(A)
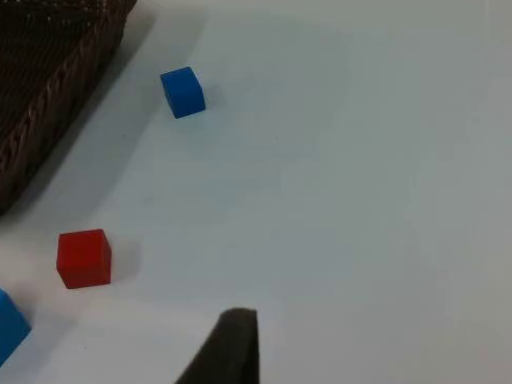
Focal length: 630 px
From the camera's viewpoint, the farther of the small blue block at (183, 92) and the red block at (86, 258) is the small blue block.
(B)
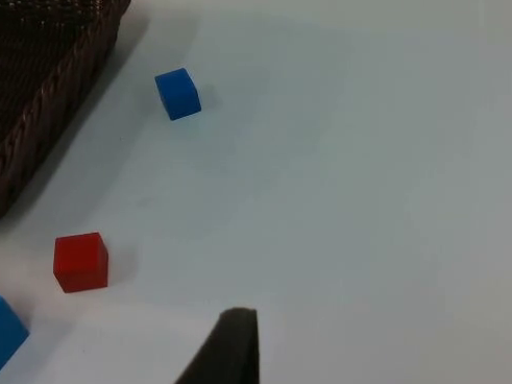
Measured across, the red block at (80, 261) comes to 36 mm.
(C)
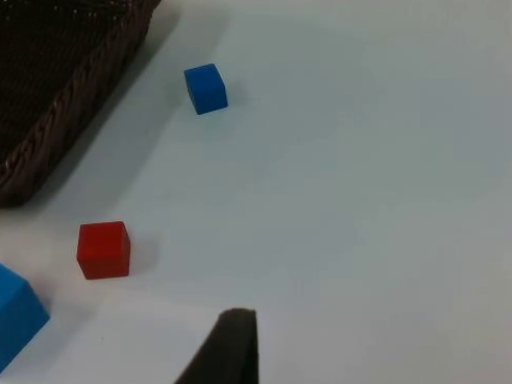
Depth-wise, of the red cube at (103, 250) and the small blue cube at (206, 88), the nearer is the red cube.
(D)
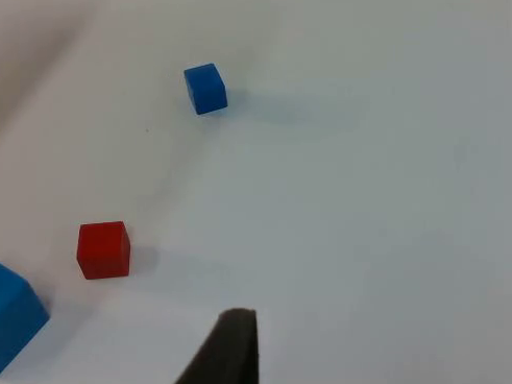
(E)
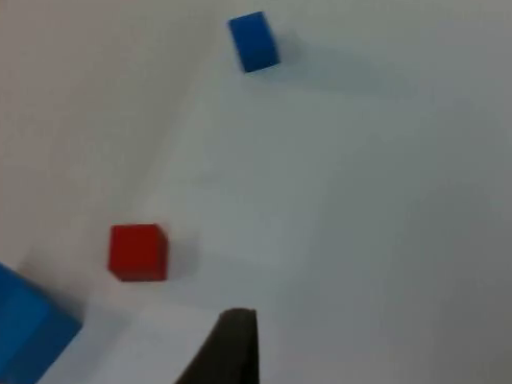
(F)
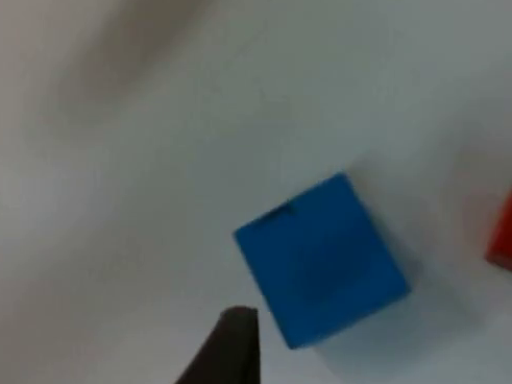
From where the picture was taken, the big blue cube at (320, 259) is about 238 mm away.
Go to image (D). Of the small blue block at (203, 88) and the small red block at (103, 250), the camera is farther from the small blue block.
